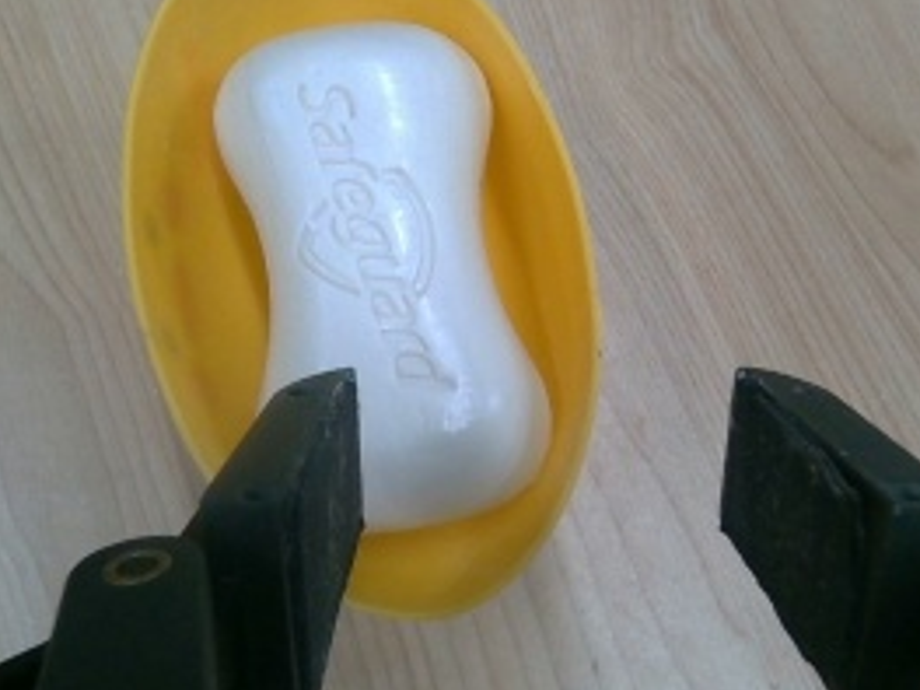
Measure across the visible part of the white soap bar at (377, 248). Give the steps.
Real size ≈ 8.9 cm
Edges: (335, 29), (430, 525)
Size in the image = √((430 − 335)² + (525 − 29)²) = 505 px
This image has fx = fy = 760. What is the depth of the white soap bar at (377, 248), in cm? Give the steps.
Depth = focal length × real size ÷ size in the image = 760 × 8.9 ÷ 505 = 13.4 cm
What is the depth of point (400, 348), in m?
0.12
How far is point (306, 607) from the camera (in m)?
0.07
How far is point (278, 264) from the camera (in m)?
0.13
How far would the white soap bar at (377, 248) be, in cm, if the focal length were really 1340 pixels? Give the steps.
Depth = focal length × real size ÷ size in the image = 1340 × 8.9 ÷ 505 = 23.6 cm
